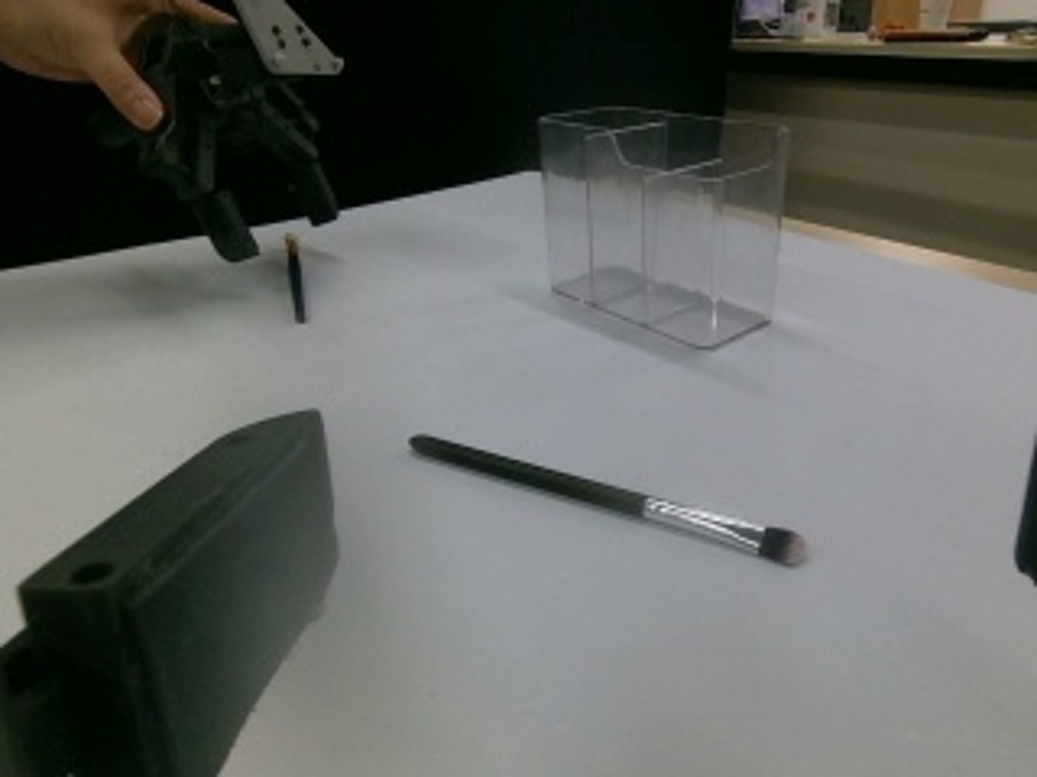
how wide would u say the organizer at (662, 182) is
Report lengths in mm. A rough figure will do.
About 128 millimetres across.
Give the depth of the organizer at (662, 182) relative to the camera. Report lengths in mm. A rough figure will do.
The camera is 329 millimetres from the organizer at (662, 182).
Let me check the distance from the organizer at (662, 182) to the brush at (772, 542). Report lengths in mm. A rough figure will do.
Around 182 millimetres.
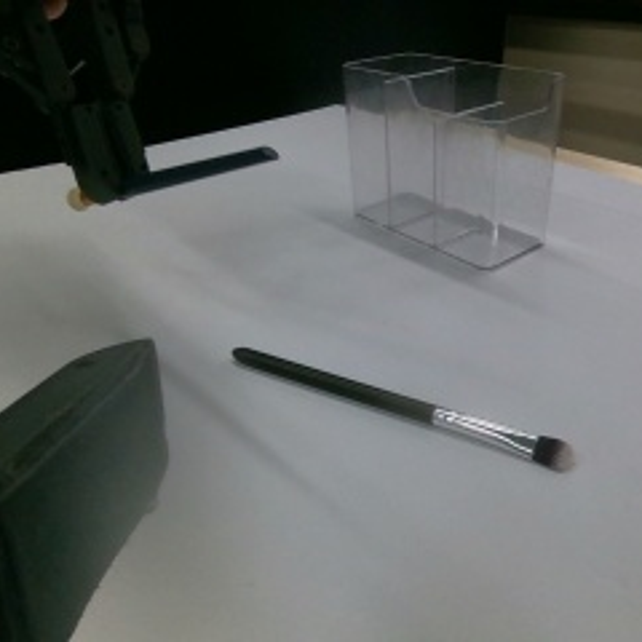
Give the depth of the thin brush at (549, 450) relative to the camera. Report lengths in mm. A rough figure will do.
The camera is 208 millimetres from the thin brush at (549, 450).
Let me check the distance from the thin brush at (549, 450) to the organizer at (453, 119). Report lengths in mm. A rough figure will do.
Around 183 millimetres.
